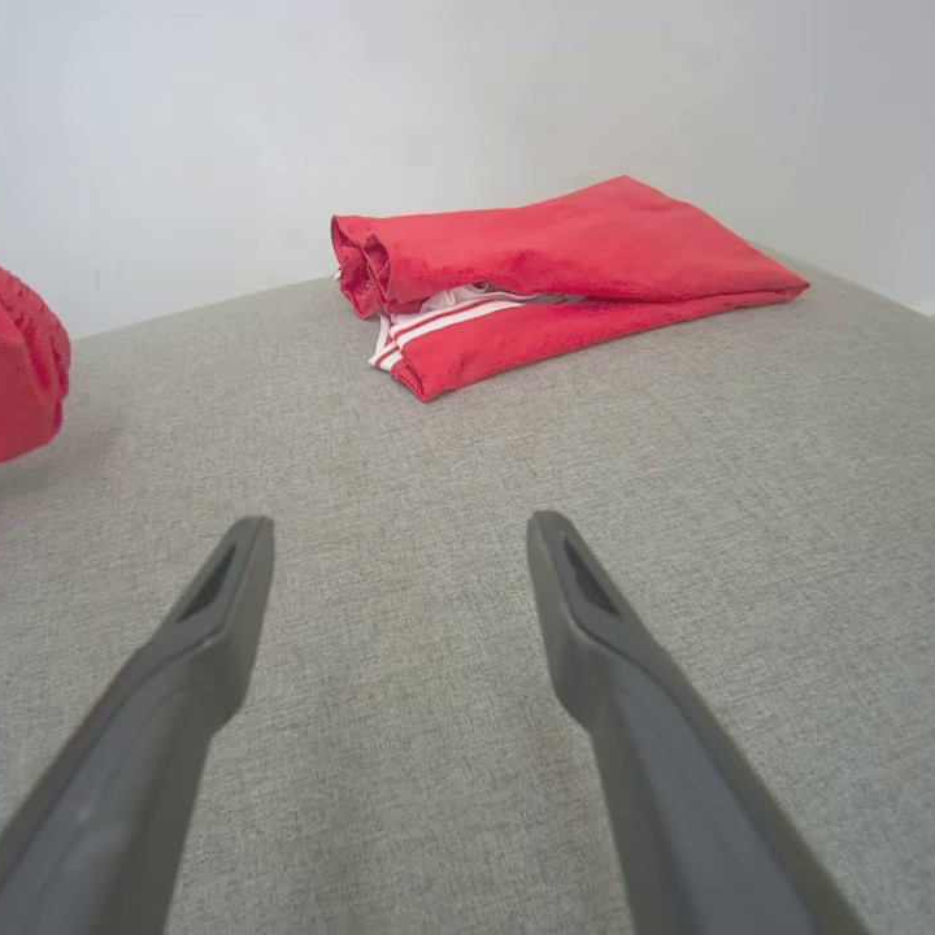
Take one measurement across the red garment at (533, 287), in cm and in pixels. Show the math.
True span ≈ 21.4 cm
Edge pixels: (357, 311), (765, 256)
Span in the image = √((765 − 357)² + (311 − 256)²) = 412 px
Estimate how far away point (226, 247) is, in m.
0.573
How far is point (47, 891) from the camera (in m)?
0.054
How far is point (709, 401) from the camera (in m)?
0.250
